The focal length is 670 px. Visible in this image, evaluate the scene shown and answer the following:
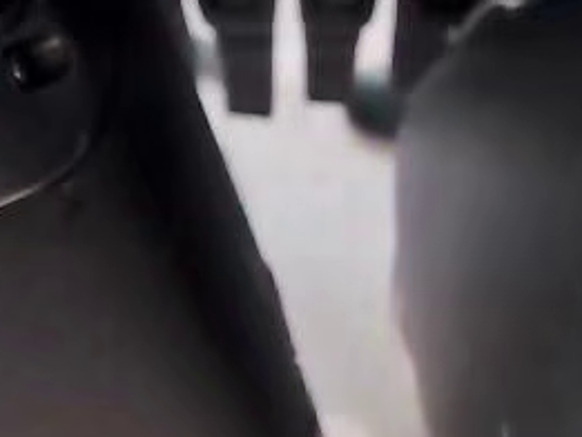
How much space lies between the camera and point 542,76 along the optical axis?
0.077m

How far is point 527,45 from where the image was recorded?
0.264 ft

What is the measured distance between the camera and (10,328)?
0.064 m

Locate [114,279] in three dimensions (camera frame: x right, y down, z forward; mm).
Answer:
(-17, 6, 63)

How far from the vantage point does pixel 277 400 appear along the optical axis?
0.256 feet

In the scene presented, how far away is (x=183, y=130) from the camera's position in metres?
0.066

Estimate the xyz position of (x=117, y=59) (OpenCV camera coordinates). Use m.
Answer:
(-0.016, -0.014, 0.060)

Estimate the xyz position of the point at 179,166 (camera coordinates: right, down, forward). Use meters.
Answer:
(-0.011, -0.005, 0.065)

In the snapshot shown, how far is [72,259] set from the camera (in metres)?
0.061

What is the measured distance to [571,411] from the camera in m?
0.081

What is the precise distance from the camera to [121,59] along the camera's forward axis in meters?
0.060

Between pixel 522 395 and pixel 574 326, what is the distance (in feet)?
0.047

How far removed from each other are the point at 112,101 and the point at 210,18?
0.268ft

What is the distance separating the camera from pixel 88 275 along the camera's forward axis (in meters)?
0.062

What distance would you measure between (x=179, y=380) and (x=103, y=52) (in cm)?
3.4

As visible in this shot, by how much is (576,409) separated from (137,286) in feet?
0.174
